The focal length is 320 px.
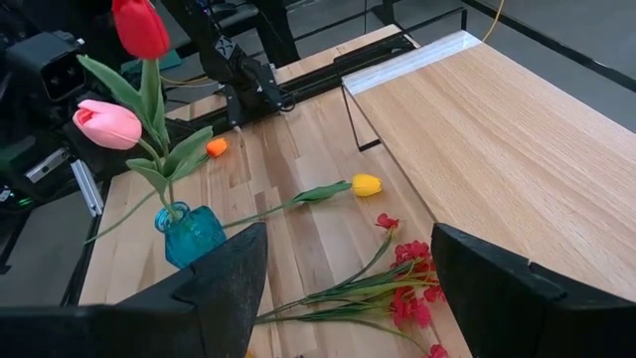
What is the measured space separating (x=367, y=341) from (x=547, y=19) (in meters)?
2.71

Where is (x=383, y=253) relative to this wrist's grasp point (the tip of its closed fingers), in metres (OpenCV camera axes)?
(0.069, 0.081, 0.328)

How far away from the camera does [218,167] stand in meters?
0.65

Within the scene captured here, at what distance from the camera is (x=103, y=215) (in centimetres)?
65.1

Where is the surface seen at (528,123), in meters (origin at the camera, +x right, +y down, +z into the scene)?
(0.210, -0.057, 0.329)

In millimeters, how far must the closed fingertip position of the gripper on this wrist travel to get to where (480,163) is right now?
251

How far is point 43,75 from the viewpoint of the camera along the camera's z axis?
282 mm

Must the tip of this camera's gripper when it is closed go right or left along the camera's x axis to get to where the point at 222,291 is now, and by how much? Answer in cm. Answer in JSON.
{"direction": "left", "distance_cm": 3.2}

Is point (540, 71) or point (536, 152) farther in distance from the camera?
point (540, 71)

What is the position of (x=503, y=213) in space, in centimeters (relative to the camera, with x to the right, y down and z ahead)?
(15.3, 2.9, 27.3)

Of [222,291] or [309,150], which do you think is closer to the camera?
[222,291]

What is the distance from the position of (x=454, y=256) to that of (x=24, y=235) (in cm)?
292.1

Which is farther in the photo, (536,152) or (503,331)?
(536,152)

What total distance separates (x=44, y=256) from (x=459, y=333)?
8.142ft

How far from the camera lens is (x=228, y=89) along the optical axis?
2.619 feet

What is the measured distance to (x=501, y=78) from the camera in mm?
387

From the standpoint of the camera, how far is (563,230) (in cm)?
25.1

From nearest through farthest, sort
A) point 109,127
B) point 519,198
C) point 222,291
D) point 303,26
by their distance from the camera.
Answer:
point 222,291, point 109,127, point 519,198, point 303,26

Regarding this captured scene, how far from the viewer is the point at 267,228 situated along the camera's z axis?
51.9 centimetres

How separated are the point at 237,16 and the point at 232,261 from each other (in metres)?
1.17

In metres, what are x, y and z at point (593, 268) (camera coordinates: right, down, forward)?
(0.193, 0.063, 0.228)

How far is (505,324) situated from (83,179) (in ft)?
2.63

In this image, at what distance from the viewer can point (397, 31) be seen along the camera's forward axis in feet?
2.70

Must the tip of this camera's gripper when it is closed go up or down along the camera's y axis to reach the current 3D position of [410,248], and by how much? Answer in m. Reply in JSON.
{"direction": "down", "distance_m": 0.066}

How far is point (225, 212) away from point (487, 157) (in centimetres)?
42.6

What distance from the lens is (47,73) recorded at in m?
0.28

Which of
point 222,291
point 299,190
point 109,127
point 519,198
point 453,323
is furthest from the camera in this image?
point 299,190
